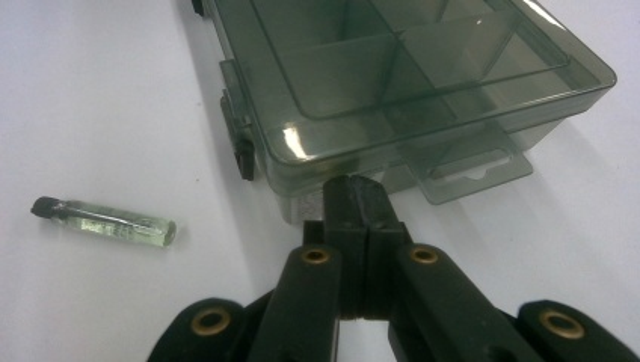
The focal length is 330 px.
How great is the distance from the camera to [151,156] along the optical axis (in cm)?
14.5

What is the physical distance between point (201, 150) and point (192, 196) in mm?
24

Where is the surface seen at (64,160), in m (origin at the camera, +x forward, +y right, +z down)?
(0.141, -0.110, -0.009)

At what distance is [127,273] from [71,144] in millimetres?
70

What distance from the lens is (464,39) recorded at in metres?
0.133

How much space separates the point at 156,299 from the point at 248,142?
6.5 centimetres

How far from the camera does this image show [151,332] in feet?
0.363

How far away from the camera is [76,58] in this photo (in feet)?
0.562

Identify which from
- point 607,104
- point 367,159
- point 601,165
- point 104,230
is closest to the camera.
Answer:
point 367,159

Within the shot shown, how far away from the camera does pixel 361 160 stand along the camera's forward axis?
0.104 metres

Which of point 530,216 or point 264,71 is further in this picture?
point 530,216

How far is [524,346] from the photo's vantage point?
48 mm

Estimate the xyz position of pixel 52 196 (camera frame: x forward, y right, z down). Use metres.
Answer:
(0.132, -0.109, 0.007)

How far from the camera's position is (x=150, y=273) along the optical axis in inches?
4.73

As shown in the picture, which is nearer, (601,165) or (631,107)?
(601,165)

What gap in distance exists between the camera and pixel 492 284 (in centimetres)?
12.8

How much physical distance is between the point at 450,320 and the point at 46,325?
129mm
